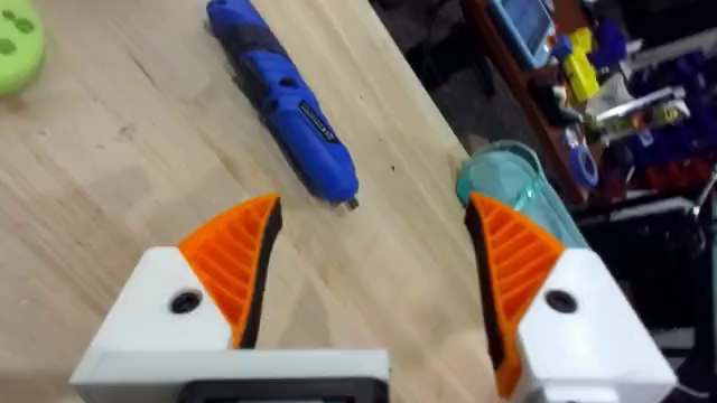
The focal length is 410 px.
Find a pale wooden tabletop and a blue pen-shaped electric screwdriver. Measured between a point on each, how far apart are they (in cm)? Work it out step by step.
Pale wooden tabletop: pixel (133, 168), depth ≈ 15.9 cm
Blue pen-shaped electric screwdriver: pixel (280, 95), depth ≈ 18.9 cm
Gap in the image plane ≈ 6.2 cm
Depth gap = 18.9 - 15.9 = 3.0 cm
Distance = √(gap in the image plane² + depth gap²) = √(6.2² + 3.0²) = 6.9 cm
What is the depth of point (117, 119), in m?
0.151
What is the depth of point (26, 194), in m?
0.136
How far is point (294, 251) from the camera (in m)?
0.236
